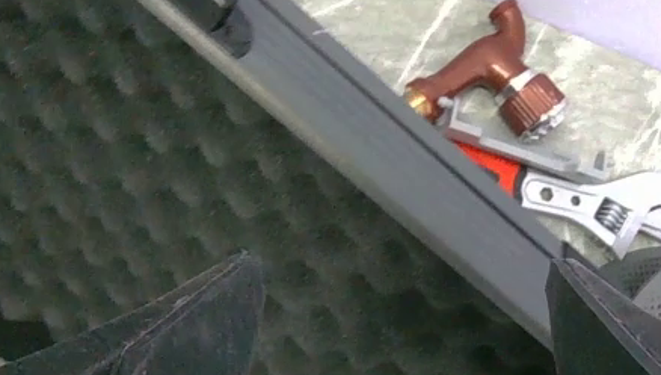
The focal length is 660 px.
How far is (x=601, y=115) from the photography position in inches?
16.69

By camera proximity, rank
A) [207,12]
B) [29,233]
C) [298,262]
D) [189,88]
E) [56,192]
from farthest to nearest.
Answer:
[29,233], [56,192], [298,262], [189,88], [207,12]

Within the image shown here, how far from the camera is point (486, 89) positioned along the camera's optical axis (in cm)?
40.3

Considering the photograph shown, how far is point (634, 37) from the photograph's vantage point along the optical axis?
0.409m

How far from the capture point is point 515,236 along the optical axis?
7.12 inches

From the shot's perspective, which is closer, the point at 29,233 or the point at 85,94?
the point at 85,94

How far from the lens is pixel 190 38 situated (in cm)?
16.0

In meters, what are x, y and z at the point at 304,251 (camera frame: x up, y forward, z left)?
(-0.021, 0.217, 0.008)

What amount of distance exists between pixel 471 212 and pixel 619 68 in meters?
0.315

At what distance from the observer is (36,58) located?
21.5cm

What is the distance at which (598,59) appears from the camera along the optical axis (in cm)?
42.9

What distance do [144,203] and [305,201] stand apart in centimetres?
6.4

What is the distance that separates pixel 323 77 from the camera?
17.5 cm

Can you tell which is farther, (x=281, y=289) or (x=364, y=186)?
(x=281, y=289)

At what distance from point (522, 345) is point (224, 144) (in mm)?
111

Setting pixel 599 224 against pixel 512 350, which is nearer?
pixel 512 350

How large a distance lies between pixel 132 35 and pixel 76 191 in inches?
3.00

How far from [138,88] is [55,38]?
0.028 m

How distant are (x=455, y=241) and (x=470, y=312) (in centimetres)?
4.5

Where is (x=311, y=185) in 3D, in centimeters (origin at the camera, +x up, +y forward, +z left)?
(0.1, 19.8, 0.5)

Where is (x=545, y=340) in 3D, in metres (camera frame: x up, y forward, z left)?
(-0.041, 0.167, -0.057)

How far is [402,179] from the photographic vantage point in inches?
6.67

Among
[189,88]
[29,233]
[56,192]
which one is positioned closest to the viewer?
[189,88]
